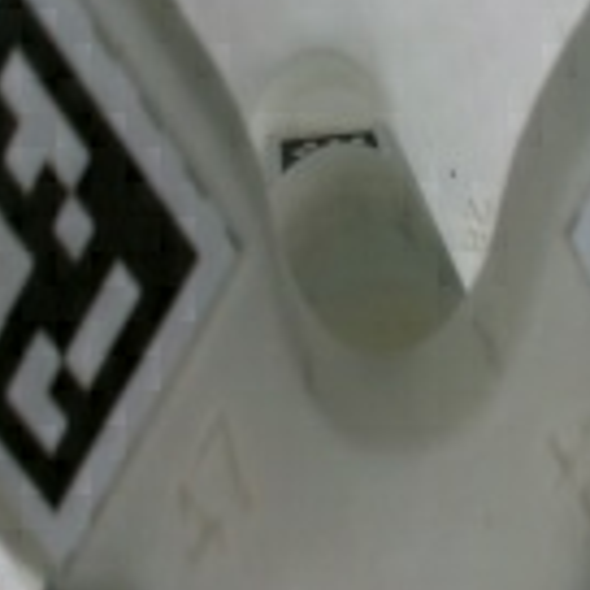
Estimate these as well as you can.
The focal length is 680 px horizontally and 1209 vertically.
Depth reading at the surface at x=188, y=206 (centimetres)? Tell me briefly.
The camera is 5.9 centimeters from the surface at x=188, y=206.
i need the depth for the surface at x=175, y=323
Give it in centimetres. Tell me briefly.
The surface at x=175, y=323 sits about 6.2 centimeters away.
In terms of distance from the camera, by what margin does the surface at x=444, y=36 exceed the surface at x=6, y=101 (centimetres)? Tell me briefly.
Close to 11.7 centimeters.
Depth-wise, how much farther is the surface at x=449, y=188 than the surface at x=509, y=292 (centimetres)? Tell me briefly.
That's about 11.5 centimeters.
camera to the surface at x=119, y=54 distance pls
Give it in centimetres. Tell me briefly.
Roughly 5.6 centimeters from the viewpoint.
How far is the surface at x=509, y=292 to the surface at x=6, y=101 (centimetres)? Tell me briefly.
It comes to 4.6 centimeters.
